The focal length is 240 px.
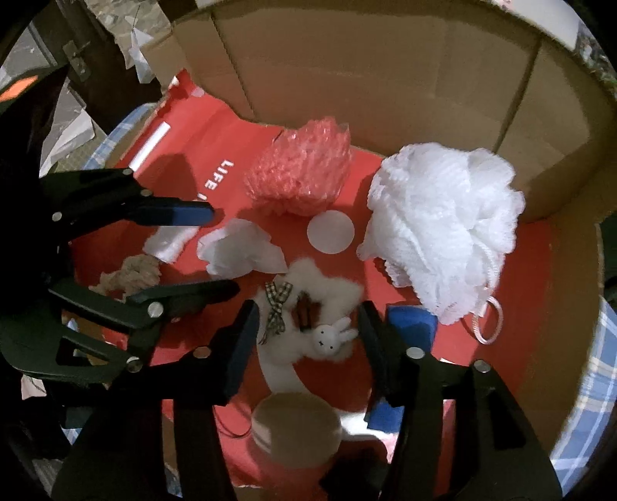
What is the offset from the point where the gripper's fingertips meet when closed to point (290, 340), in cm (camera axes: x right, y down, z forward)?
(-1.0, 1.5, -0.7)

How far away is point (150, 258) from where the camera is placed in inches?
6.52

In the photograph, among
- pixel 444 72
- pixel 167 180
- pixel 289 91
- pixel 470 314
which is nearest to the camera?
pixel 444 72

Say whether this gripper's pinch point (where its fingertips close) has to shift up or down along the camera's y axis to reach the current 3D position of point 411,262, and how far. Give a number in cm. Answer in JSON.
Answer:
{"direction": "up", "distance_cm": 2.9}

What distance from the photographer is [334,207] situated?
16.6 centimetres

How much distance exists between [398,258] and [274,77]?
0.531 ft

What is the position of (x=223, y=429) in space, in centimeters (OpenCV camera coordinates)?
(-5.6, 12.3, 11.7)

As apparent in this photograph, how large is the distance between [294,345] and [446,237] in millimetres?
94

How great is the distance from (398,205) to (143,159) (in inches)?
9.17

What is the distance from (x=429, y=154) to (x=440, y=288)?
2.59 inches

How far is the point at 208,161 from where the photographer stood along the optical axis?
0.692ft

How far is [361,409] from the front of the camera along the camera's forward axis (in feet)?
0.37

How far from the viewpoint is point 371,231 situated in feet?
0.39

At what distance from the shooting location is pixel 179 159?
0.650 ft

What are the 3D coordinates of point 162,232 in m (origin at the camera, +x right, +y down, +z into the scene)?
(-0.111, -0.010, 0.161)

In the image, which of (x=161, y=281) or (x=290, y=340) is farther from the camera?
(x=161, y=281)

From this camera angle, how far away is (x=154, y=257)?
163mm

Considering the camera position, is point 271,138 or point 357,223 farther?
point 271,138

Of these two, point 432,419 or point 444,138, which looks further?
point 444,138

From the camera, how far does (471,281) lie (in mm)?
96

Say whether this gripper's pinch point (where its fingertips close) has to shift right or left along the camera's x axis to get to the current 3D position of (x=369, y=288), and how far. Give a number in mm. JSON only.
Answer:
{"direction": "right", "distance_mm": 38}

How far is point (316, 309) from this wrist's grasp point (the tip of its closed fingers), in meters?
0.004

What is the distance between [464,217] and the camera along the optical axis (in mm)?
86

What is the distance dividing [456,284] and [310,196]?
0.09 meters

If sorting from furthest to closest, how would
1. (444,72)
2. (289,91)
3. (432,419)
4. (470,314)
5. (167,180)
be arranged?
1. (167,180)
2. (289,91)
3. (470,314)
4. (444,72)
5. (432,419)

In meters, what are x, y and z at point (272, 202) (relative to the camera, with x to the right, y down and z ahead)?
(-0.022, -0.028, 0.147)

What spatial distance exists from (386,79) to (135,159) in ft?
0.76
